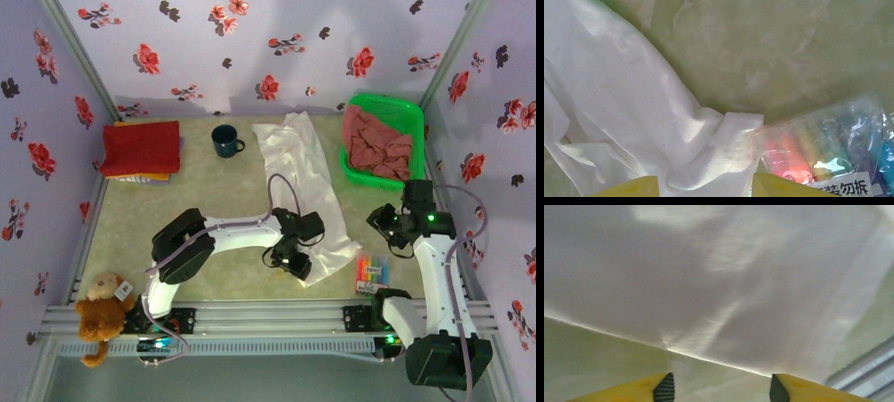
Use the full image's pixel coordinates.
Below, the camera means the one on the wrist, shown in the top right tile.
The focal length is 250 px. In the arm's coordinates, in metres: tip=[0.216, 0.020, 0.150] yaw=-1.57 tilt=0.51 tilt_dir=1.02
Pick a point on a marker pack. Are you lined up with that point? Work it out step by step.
Marker pack: at (829, 155)
Spot straight below the gripper: (774, 102)
Error right in the picture ≈ 0.044 m
Error up in the picture ≈ -0.035 m
Picture right, in the arm's axes = (cos(yaw), sin(yaw)) = (cos(-1.57), sin(-1.57)) = (0.001, -1.000)
Picture up, in the arm's axes = (-sin(yaw), cos(yaw)) = (1.000, 0.001)
Move = error right × picture right + error up × picture up = 0.044 × (0.001, -1.000) + (-0.035) × (1.000, 0.001) = (-0.035, -0.044) m
Goal = tip + move = (0.216, 0.020) + (-0.035, -0.044) = (0.181, -0.024) m
Length of the move = √((-0.035)² + (-0.044)²) = 0.056 m
Lined up (within 0.02 m)? 0.056 ≥ 0.02, so no
